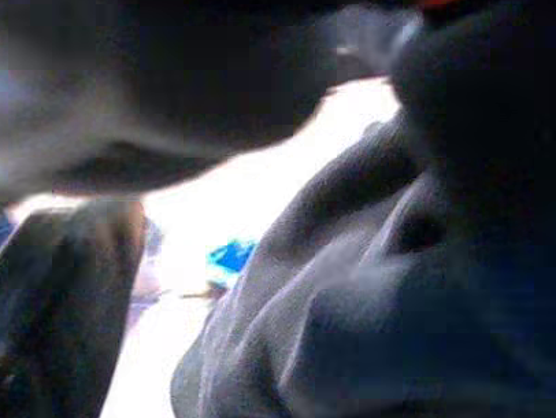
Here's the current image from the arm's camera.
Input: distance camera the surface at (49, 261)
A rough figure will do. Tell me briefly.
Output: I'd estimate 0.07 meters.
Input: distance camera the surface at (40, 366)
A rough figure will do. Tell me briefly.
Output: I'd estimate 0.06 meters.
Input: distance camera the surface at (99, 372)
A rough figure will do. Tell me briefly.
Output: I'd estimate 0.07 meters.
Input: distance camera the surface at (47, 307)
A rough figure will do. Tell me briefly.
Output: I'd estimate 0.06 meters.
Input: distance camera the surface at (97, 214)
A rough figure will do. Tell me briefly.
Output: I'd estimate 0.08 meters.
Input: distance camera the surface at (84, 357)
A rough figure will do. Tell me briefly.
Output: I'd estimate 0.07 meters.
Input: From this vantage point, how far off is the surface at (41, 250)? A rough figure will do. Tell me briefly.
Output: 0.07 meters, roughly.
